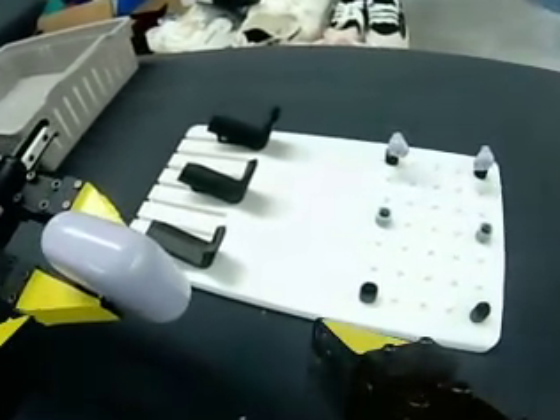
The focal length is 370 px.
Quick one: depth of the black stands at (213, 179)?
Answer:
~28.8 centimeters.
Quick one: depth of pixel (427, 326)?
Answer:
~22.2 centimeters.
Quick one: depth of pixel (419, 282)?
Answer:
~24.0 centimeters.
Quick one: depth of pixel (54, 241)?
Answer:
~10.3 centimeters.
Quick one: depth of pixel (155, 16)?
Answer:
~177.5 centimeters.
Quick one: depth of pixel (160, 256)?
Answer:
~11.1 centimeters.
